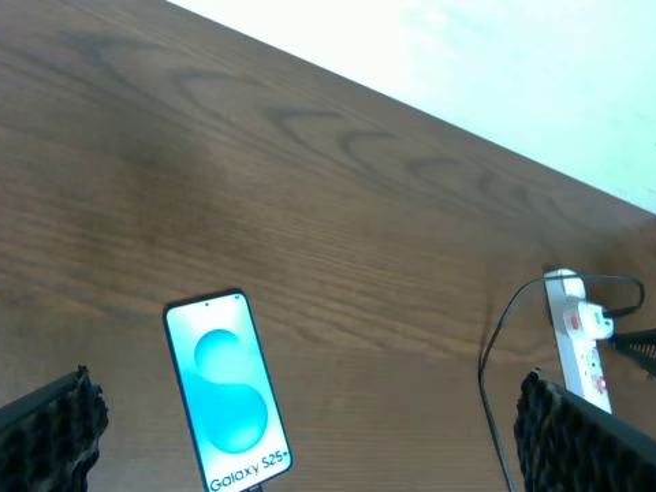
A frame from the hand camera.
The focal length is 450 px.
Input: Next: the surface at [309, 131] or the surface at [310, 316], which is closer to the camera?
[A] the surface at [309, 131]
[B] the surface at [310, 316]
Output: B
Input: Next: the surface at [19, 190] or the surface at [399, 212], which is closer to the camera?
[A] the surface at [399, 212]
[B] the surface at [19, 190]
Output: B
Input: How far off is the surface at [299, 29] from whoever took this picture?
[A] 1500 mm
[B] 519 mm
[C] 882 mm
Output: B
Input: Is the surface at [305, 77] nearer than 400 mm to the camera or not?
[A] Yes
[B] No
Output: B
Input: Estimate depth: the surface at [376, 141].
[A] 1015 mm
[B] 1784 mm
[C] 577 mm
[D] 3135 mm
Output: C
